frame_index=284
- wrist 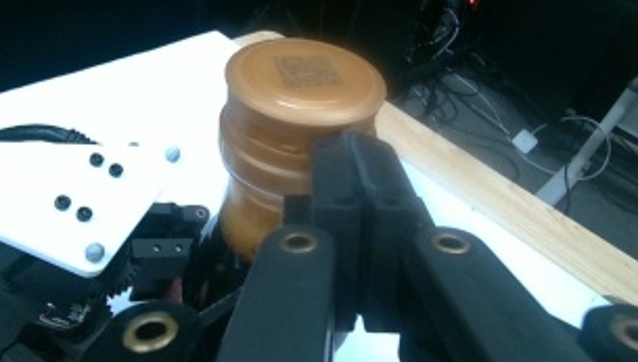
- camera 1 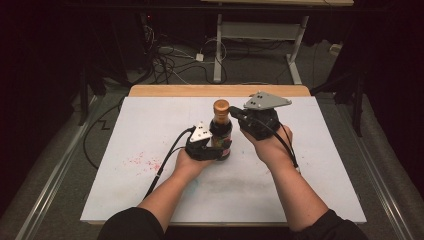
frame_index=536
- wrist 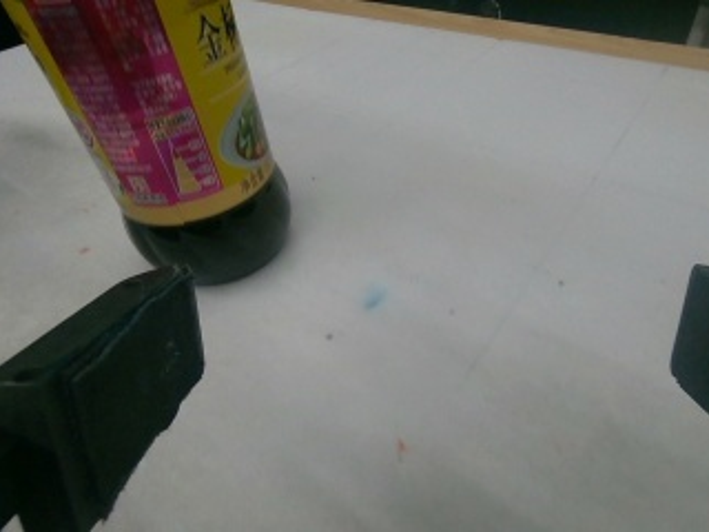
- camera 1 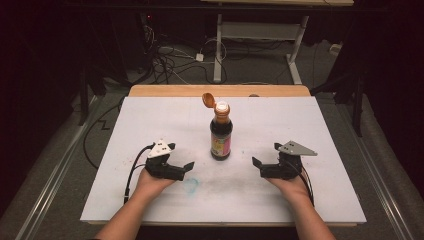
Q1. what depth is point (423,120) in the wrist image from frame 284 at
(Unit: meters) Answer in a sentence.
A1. The distance between the lens and point (423,120) in the wrist image from frame 284 is 1.74 meters.

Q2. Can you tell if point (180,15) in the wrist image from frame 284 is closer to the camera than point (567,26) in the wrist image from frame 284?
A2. Yes.

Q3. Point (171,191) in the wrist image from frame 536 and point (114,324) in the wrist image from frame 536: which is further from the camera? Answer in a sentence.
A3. For point (171,191) in the wrist image from frame 536 versus point (114,324) in the wrist image from frame 536, the deeper object is point (171,191) in the wrist image from frame 536.

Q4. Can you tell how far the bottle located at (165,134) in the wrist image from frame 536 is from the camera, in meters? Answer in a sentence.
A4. The z-distance from the camera to the bottle located at (165,134) in the wrist image from frame 536 is 0.15 meters.

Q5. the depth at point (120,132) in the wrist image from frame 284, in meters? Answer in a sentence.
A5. Point (120,132) in the wrist image from frame 284 appears at a camera distance of 0.43 meters.

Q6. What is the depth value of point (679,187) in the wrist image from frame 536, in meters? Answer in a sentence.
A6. Relative to the camera, point (679,187) in the wrist image from frame 536 sits at a depth of 0.21 meters.

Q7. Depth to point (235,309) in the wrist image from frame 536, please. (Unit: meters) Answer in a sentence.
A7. Point (235,309) in the wrist image from frame 536 sits 0.19 meters from the camera.

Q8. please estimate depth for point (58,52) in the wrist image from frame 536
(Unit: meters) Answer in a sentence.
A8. The distance between the lens and point (58,52) in the wrist image from frame 536 is 0.14 meters.

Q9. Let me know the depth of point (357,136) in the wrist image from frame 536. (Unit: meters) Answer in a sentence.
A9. Measured from the camera, point (357,136) in the wrist image from frame 536 is 0.28 meters away.

